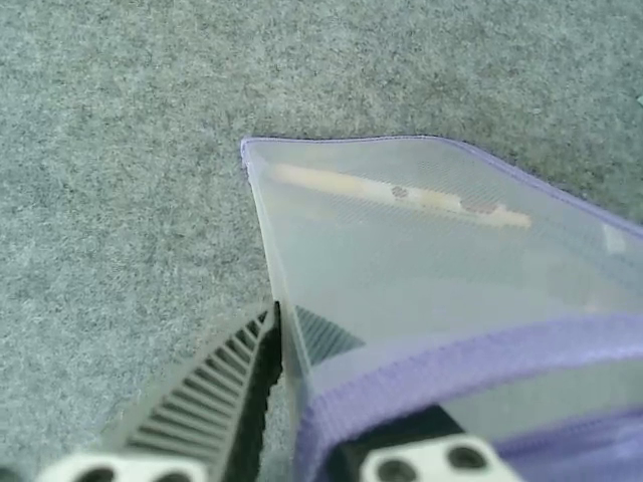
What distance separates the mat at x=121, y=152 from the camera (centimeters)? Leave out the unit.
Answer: 26.1
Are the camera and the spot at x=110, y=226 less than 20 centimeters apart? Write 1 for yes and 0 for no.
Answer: 0
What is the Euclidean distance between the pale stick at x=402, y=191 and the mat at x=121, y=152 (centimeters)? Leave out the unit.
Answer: 16.1
